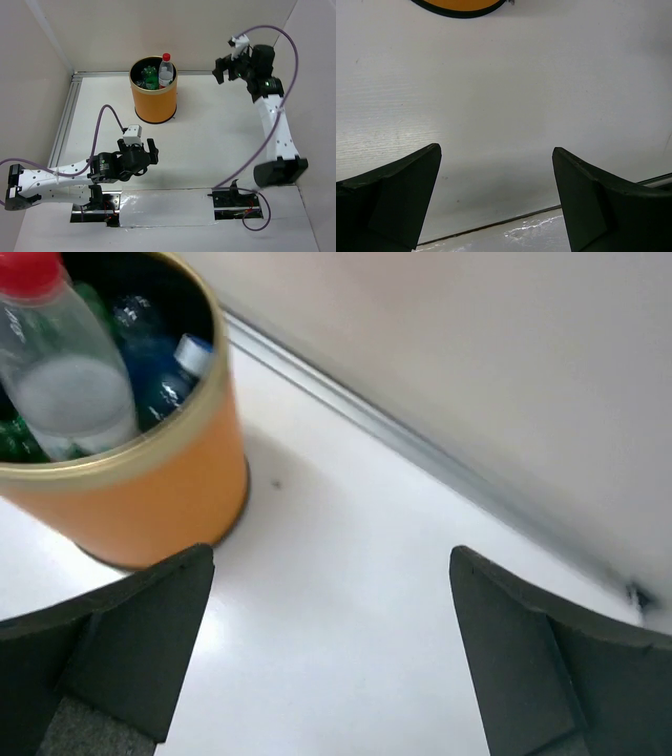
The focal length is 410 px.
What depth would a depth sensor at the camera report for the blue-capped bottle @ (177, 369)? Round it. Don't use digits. Thirty-seven centimetres.
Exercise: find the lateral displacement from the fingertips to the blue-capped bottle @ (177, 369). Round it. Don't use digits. Left: fifteen centimetres.
